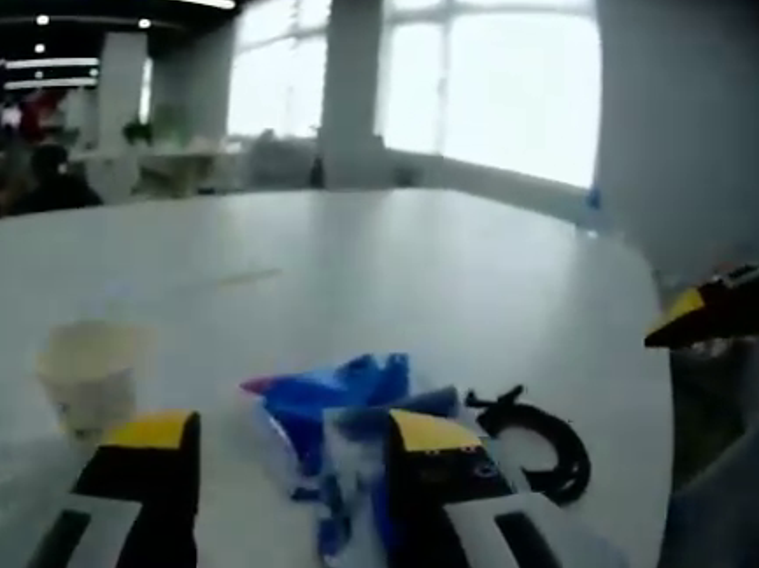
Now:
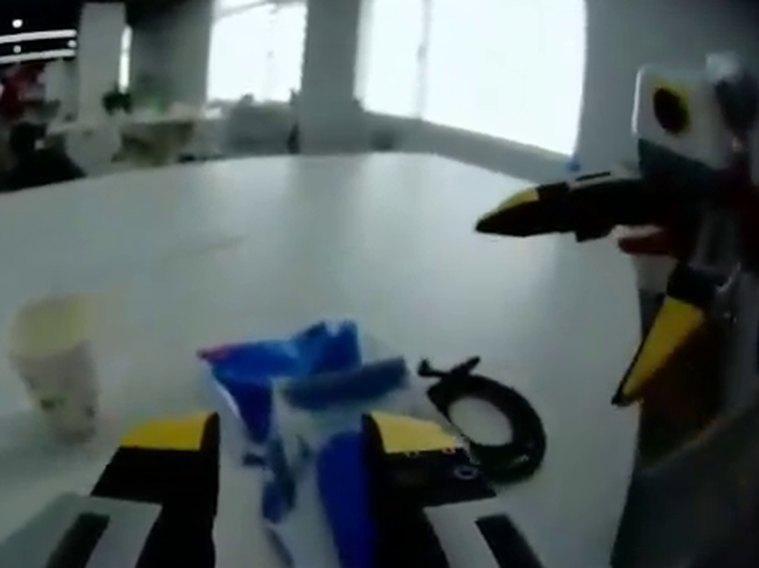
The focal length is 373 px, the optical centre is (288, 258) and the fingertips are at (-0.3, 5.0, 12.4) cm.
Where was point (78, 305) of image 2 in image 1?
[113, 332]
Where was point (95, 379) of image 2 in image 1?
[134, 409]
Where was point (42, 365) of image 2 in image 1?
[75, 391]
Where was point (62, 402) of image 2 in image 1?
[97, 431]
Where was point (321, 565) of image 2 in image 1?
out of view
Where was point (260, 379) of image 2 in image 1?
[311, 412]
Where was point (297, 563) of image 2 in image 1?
out of view
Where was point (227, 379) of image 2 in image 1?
[280, 412]
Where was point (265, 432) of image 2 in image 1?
[318, 466]
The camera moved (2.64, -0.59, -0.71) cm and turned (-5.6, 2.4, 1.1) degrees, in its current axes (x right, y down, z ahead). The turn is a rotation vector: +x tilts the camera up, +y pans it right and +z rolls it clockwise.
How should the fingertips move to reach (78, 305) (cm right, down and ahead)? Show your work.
Same point in image 1: (113, 332)
Lens distortion: too large to triangulate
Depth ≈ 22.4 cm
Right of the camera ≈ -14.4 cm
Down from the camera ≈ 3.3 cm
Offset = (right, down, depth) − fingertips = (-14.4, 3.3, 22.4) − (-0.3, 5.0, 12.4) = (-14.1, -1.7, 10.0) cm
Is that point where the fingertips would close? no
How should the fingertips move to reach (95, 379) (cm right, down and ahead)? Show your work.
Same point in image 1: (134, 409)
Lens distortion: too large to triangulate
Depth ≈ 21.6 cm
Right of the camera ≈ -12.9 cm
Down from the camera ≈ 8.1 cm
Offset = (right, down, depth) − fingertips = (-12.9, 8.1, 21.6) − (-0.3, 5.0, 12.4) = (-12.6, 3.1, 9.2) cm
Is that point where the fingertips would close? no
